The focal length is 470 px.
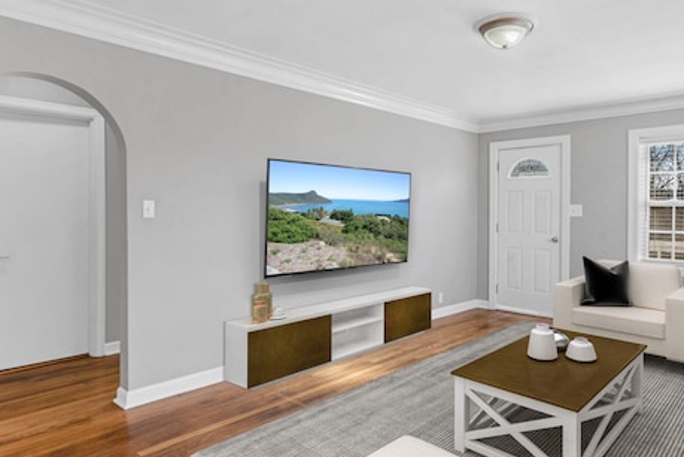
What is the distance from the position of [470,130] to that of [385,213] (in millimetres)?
1996

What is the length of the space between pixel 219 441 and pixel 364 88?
10.3 ft

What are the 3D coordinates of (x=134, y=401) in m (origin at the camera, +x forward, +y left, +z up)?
(3.18, 1.30, -1.09)

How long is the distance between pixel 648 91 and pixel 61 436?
5290 mm

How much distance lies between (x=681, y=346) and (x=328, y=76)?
11.7 ft

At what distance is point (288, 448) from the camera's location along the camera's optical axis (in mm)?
2572

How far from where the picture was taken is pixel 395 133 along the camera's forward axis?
4.90 meters

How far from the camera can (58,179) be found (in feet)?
13.5

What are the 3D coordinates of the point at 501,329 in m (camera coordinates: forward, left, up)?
(4.89, -1.69, -1.06)

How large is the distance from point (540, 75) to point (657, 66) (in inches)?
34.9

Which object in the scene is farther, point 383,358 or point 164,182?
point 383,358

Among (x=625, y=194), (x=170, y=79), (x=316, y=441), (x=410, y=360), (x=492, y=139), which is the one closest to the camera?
(x=316, y=441)

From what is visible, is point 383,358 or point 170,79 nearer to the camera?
point 170,79

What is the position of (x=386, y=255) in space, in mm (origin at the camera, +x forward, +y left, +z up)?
(4714, -458, -264)

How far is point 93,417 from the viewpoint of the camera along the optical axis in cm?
304

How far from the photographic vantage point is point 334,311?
4.00 m

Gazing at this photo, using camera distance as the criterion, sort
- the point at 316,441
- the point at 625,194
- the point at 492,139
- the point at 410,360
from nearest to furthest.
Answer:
the point at 316,441, the point at 410,360, the point at 625,194, the point at 492,139

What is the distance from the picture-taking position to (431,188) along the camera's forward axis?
5.36 meters

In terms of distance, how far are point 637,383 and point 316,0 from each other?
2.97 metres

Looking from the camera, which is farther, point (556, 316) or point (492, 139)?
point (492, 139)

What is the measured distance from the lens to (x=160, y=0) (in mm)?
2698

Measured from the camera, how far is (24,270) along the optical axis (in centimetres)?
398

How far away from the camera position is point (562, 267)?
17.3 ft
